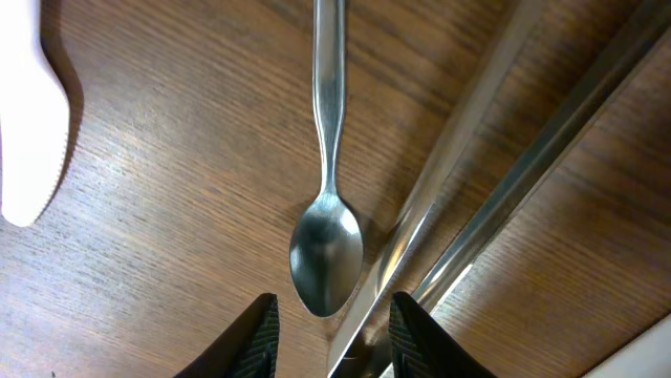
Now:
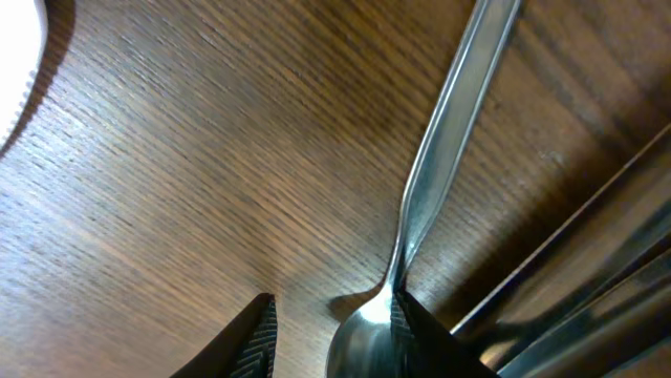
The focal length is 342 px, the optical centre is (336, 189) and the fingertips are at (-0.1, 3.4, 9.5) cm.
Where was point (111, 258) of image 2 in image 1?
[138, 246]
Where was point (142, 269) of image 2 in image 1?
[158, 250]
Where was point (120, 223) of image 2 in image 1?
[137, 220]
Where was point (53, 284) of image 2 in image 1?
[106, 270]
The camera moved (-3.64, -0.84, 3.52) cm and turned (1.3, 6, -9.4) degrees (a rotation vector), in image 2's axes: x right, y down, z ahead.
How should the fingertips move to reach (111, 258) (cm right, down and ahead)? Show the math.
Match in image 1: (138, 246)
Lens distortion: small
Without the rotation = (138, 246) rotated by (-1.3, -6, 9.4) degrees = (78, 220)
Disparity in y = 220 - 258 = -38 px
Pixels from centre = 220 - 189 = 31 px
Depth = (focal length * move down - pixels from centre * move ahead) / disparity = (342 * (-0.84) - 31 * 3.52) / (-38) = (-287.28 - 109.12) / (-38) = -396.4 / (-38) = 10.4 cm
Right of the camera = (x - centre x) * depth / focal length = (111 - 336) * 10.4 / 342 = -6.8 cm
Down from the camera = (y - centre y) * depth / focal length = (258 - 189) * 10.4 / 342 = 2.1 cm
From the fingertips = (right, down, depth) - fingertips = (-6.8, 2.1, 10.4) - (-0.1, 3.4, 9.5) = (-6.7, -1.3, 0.9) cm
Between the fingers? no
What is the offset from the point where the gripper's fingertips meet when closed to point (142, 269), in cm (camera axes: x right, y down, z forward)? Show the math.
Match in image 1: (158, 250)
Lens distortion: small
Without the rotation = (158, 250) rotated by (-1.3, -6, 9.4) degrees = (100, 227)
Disparity in x = 100 - 142 = -42 px
Pixels from centre = 100 - 336 = -236 px
Depth = (focal length * move right - pixels from centre * move ahead) / disparity = (342 * (-3.64) - (-236) * 3.52) / (-42) = (-1244.88 - (-830.72)) / (-42) = -414.16 / (-42) = 9.9 cm
Right of the camera = (x - centre x) * depth / focal length = (142 - 336) * 9.9 / 342 = -5.6 cm
Down from the camera = (y - centre y) * depth / focal length = (269 - 189) * 9.9 / 342 = 2.3 cm
From the fingertips = (right, down, depth) - fingertips = (-5.6, 2.3, 9.9) - (-0.1, 3.4, 9.5) = (-5.5, -1.1, 0.4) cm
Between the fingers? no
